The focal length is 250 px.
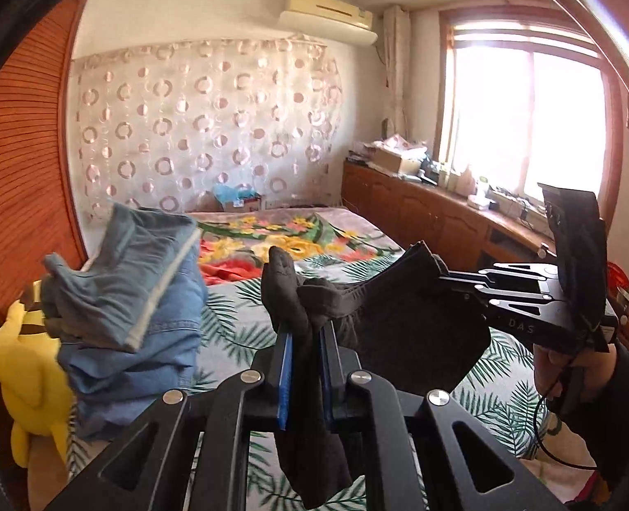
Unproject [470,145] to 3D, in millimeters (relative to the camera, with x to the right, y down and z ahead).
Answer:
(1212, -862, 1568)

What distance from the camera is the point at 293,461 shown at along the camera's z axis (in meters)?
0.09

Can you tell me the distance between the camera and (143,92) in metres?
1.24

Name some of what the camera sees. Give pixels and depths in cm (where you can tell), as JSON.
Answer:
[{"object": "yellow plush toy", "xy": [29, 381]}, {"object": "bed", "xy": [239, 319], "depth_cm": 34.5}, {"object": "cluttered wooden cabinet", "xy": [436, 213], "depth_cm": 147.8}]

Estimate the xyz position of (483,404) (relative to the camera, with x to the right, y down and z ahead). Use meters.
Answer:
(0.218, 0.184, 0.227)

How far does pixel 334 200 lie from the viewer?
2288mm

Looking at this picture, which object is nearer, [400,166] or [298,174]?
[400,166]

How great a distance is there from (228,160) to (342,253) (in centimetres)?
128.1

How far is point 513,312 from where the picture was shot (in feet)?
0.40

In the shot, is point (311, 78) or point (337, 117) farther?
point (337, 117)

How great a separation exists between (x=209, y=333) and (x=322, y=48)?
7.543ft

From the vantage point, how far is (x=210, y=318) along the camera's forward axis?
33.9 centimetres

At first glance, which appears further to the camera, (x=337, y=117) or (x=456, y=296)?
(x=337, y=117)

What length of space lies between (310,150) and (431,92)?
3.859ft

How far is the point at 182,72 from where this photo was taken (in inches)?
51.74

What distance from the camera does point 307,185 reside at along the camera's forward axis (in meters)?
2.12

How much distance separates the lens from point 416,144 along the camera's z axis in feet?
6.01

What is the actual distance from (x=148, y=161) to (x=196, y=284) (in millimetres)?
1799
